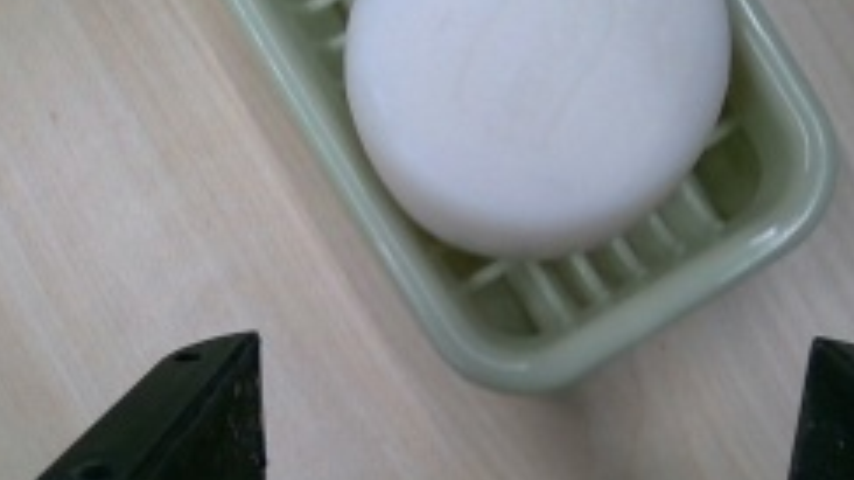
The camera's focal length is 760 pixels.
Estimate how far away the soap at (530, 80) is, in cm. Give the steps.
Real span ≈ 6.4 cm
Endpoints: (348, 80), (726, 80)
Span in the image = 726 − 348 = 378 px
Distance from the camera = focal length × real span ÷ span in the image = 760 × 6.4 ÷ 378 = 12.9 cm
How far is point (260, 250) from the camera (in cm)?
18.0
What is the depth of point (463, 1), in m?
0.12
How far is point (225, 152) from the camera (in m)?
0.18
